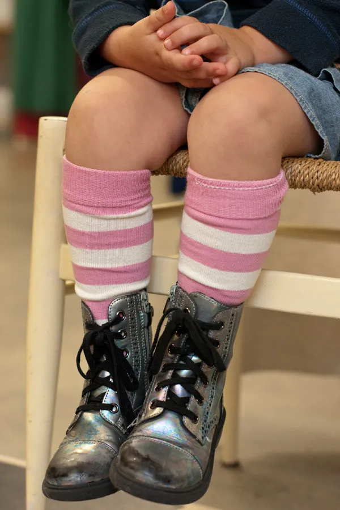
the chair leg near (232,406) compared to the boot toe cap near (157,464), nearer: the boot toe cap
the sock cuff near (235,196) distance from lens: 30.4 inches
the black shoelace near (185,358) camera range: 31.7 inches
the point at (74,338) to the boot toe cap near (157,464) dist: 28.9 inches
the silver boot near (181,403) camera range: 30.9 inches
point-to-point distance the sock cuff near (235,196)–the pink and white striped sock near (107,232): 4.5 inches
measured depth of the pink and white striped sock near (107,232): 32.1 inches
